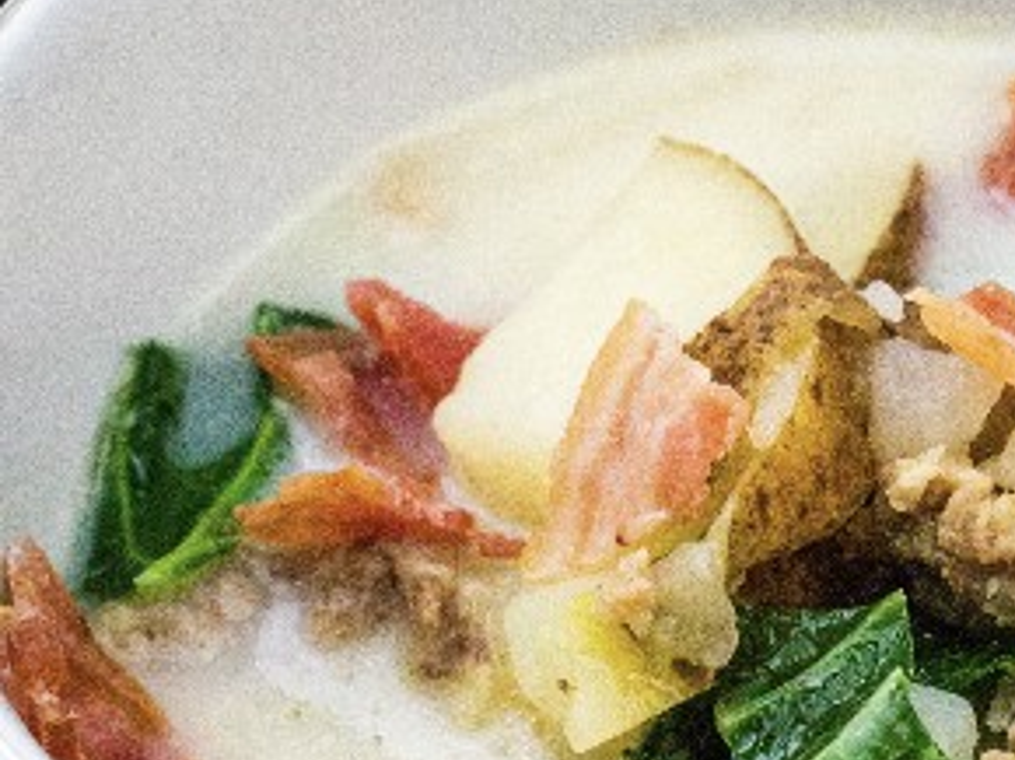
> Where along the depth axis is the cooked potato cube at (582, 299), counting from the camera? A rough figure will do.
20 inches
